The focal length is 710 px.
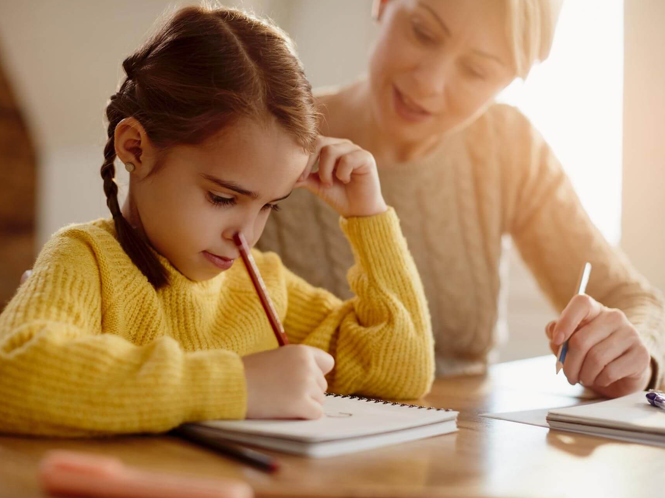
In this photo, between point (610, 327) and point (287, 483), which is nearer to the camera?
point (287, 483)

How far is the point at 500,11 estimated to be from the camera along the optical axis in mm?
1323

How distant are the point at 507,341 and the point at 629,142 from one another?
0.84 metres

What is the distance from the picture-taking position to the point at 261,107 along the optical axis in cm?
89

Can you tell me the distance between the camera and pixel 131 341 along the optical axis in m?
0.90

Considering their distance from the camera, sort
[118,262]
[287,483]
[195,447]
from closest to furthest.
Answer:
[287,483] → [195,447] → [118,262]

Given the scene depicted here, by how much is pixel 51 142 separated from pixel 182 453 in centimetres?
206

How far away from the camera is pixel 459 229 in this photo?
1.61 metres

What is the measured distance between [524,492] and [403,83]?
0.95 meters

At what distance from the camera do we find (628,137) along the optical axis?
2.28 meters

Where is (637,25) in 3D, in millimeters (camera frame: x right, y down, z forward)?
(952, -700, 2246)

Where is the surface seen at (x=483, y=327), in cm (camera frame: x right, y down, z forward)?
(33, 17, 158)

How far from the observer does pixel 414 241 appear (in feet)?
5.13

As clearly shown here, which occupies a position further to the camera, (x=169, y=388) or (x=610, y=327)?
(x=610, y=327)

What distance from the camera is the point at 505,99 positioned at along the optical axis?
241 centimetres

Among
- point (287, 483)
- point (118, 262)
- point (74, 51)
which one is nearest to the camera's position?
point (287, 483)

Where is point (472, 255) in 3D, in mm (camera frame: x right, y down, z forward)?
(316, 16, 1610)

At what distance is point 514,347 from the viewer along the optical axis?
2.65 m

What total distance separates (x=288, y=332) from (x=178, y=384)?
0.51m

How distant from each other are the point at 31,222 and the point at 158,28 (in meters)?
1.91

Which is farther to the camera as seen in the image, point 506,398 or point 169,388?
point 506,398

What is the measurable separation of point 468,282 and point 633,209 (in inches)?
38.2

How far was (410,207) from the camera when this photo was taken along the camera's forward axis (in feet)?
5.12
